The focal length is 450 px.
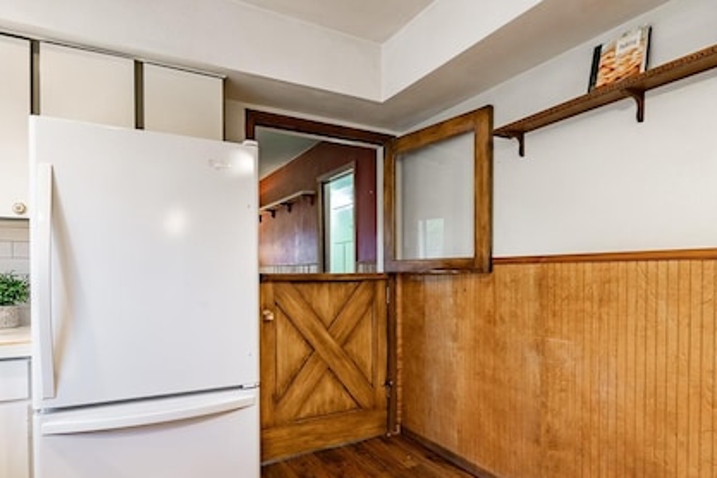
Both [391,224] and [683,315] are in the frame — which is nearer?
[683,315]

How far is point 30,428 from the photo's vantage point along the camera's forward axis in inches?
67.9

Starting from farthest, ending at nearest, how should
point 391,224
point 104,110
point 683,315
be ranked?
point 391,224 > point 104,110 > point 683,315

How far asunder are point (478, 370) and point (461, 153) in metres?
1.31

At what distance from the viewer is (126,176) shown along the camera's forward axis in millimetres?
1743

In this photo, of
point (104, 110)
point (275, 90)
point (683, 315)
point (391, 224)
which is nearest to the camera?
point (683, 315)

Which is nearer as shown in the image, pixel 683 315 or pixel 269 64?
pixel 683 315

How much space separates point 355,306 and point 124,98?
184 centimetres

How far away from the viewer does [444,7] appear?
2367mm

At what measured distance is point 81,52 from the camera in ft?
7.10

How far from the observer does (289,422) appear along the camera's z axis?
9.53ft

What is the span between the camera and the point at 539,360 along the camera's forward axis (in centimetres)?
216

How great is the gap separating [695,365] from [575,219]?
0.81 metres

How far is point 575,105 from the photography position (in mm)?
2003

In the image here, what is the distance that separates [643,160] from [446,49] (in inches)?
43.0

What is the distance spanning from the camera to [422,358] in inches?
120

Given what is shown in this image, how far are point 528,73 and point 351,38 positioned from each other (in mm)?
1051

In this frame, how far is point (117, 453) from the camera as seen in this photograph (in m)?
1.66

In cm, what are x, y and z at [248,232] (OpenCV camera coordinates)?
(-46, -1, 195)

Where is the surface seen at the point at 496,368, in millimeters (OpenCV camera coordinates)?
(775, 733, 2416)

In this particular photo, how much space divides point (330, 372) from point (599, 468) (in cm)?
177

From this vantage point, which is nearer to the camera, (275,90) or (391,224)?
(275,90)

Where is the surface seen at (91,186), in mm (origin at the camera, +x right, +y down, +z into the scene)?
(-942, -175, 1691)
